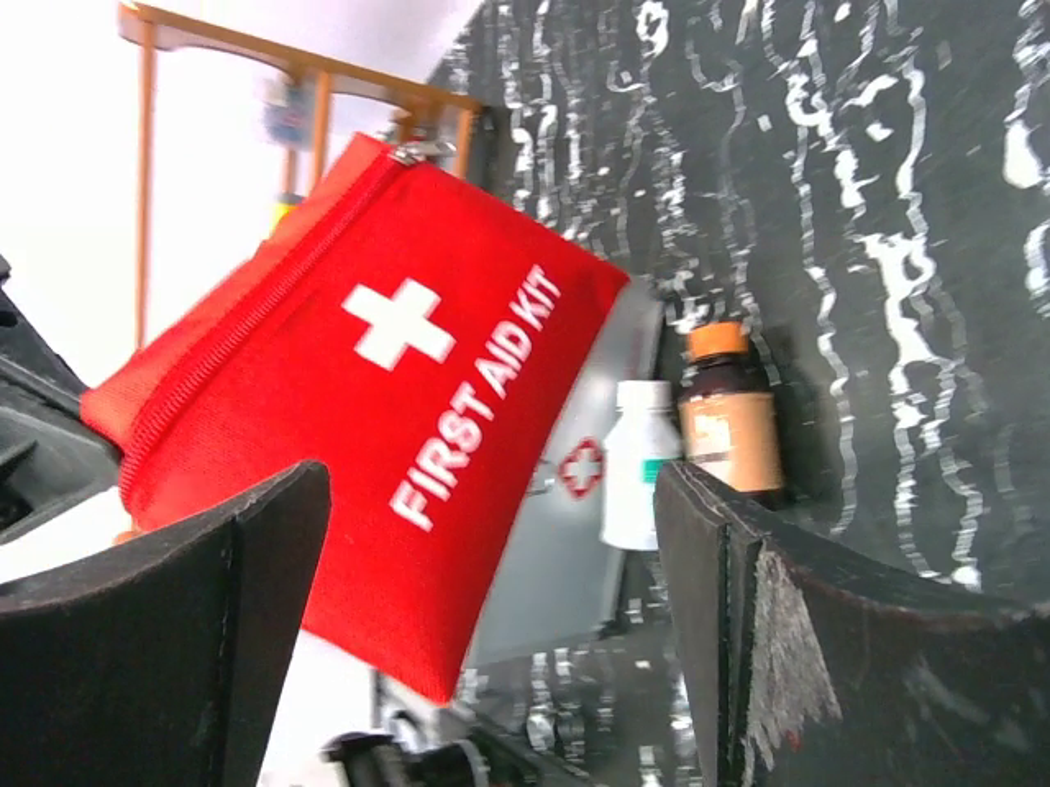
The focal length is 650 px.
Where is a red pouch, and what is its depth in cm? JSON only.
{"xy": [402, 340], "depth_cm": 21.4}
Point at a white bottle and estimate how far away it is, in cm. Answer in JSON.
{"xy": [643, 438], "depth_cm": 37.1}
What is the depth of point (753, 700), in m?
0.092
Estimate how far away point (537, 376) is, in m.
0.227
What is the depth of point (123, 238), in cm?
78.2
